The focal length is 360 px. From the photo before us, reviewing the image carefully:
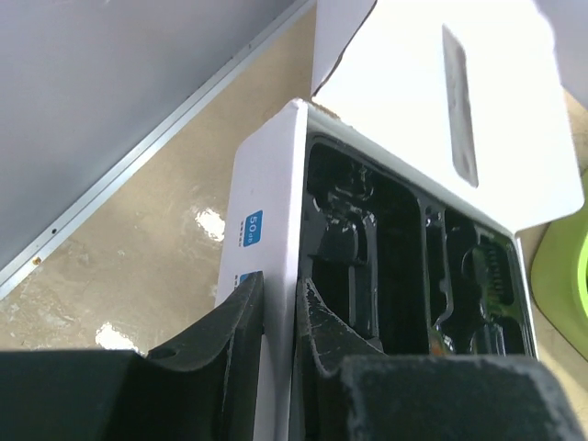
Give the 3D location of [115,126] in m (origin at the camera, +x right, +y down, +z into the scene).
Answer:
(-0.161, -0.085, 0.310)

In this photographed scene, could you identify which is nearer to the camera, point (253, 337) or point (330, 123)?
point (253, 337)

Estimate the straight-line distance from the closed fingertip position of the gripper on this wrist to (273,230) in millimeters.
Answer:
22

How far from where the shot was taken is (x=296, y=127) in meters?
0.165

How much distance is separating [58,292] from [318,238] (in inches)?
9.17

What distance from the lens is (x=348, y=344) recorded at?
0.264 ft

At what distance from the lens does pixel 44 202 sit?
29.9cm

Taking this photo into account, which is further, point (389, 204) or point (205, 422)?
point (389, 204)

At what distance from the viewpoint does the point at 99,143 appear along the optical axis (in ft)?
1.019

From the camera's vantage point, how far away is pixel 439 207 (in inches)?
8.78

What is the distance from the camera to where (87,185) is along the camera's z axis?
0.319 meters

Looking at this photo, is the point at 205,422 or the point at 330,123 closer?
the point at 205,422

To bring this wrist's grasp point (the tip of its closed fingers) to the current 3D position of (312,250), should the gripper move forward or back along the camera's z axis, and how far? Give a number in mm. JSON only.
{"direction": "forward", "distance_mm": 42}

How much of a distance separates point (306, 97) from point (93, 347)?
11.62 inches

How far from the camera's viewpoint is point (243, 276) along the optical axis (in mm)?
163

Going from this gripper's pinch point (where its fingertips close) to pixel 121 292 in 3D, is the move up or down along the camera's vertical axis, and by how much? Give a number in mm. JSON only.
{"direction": "down", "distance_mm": 33}

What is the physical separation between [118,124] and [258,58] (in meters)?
0.148

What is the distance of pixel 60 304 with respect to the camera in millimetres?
287

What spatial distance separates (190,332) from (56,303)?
264mm

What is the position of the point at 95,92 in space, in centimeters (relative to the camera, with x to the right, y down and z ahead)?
(-15.1, -9.7, 26.2)

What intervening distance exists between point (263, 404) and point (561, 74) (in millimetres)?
504

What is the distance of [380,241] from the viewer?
20.6 cm

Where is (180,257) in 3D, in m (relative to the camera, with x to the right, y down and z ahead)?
(-0.104, 0.030, 0.312)

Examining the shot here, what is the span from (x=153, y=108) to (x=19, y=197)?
13.4 cm

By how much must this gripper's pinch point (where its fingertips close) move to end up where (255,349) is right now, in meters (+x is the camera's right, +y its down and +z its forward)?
(-0.006, 0.015, -0.035)

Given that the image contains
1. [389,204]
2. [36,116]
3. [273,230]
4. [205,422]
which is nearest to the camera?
[205,422]

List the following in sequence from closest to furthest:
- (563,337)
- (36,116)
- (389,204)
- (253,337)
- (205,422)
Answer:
(205,422) → (253,337) → (389,204) → (36,116) → (563,337)
